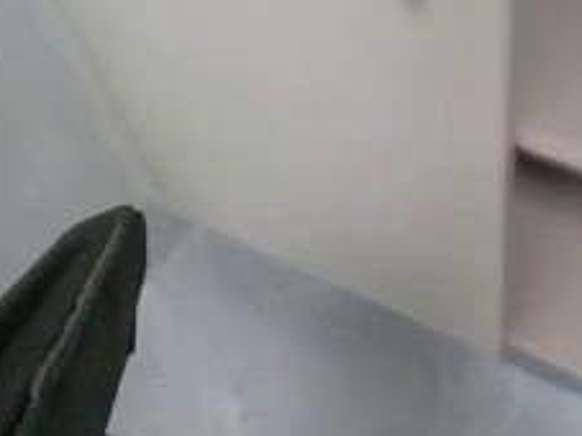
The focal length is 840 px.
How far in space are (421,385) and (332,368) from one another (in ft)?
0.338

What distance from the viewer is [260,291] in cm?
101.0

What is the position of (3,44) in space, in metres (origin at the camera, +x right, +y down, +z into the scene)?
(-0.227, -0.139, 0.720)

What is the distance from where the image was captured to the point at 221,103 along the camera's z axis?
68.4cm

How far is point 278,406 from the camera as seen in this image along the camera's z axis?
3.027 feet

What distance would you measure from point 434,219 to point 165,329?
457 mm

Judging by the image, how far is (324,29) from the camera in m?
0.535

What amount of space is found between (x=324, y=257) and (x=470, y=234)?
0.694 feet

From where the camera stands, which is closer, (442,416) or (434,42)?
(434,42)

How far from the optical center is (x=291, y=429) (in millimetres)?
904

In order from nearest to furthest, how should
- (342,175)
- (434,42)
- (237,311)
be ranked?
(434,42)
(342,175)
(237,311)

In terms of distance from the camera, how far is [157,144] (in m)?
0.819

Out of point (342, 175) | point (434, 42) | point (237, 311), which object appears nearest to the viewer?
point (434, 42)

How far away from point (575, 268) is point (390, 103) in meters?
0.366

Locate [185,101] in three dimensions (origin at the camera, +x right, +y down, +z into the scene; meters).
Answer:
(-0.084, -0.096, 0.717)

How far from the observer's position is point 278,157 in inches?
27.82

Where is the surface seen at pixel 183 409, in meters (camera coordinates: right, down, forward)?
(-0.115, 0.211, 0.941)

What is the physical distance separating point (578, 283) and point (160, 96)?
43.7 cm

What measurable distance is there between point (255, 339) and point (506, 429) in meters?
0.301

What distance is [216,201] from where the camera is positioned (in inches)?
33.42

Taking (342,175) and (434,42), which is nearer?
(434,42)

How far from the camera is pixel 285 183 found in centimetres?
73.5
